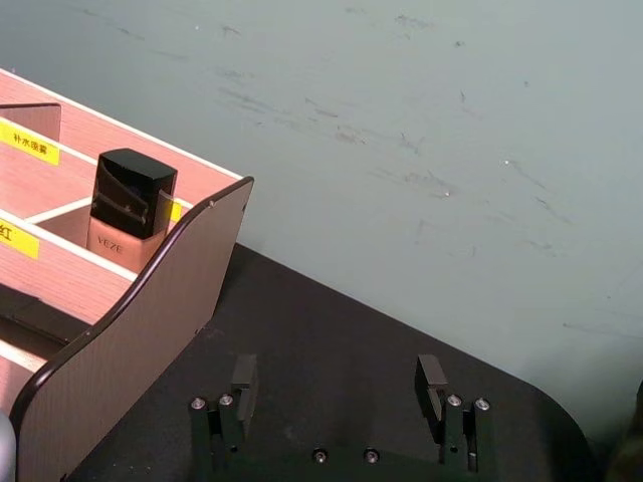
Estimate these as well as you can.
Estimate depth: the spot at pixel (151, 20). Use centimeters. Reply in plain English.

The spot at pixel (151, 20) appears at a camera distance of 43.0 centimeters.

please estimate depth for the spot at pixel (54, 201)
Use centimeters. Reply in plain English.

The distance between the lens and the spot at pixel (54, 201) is 27.2 centimeters.

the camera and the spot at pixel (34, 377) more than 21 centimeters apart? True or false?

false

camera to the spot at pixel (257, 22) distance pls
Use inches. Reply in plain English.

From the viewpoint of this photo, the spot at pixel (257, 22) is 15.8 inches away.

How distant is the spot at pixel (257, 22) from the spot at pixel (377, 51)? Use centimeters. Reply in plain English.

From the spot at pixel (377, 51) to the spot at pixel (257, 22) it is 12.7 centimeters.

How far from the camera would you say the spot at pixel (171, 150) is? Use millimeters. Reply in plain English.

Seen from the camera, the spot at pixel (171, 150) lies at a depth of 296 millimeters.

